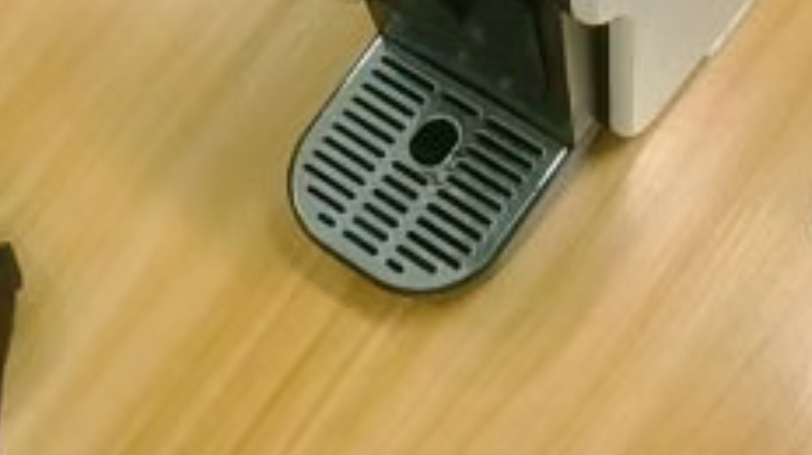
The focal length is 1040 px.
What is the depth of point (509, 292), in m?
0.366
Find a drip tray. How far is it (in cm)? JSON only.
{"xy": [421, 180], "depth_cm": 35.7}
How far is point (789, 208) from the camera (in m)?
0.357
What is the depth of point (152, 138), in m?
0.406
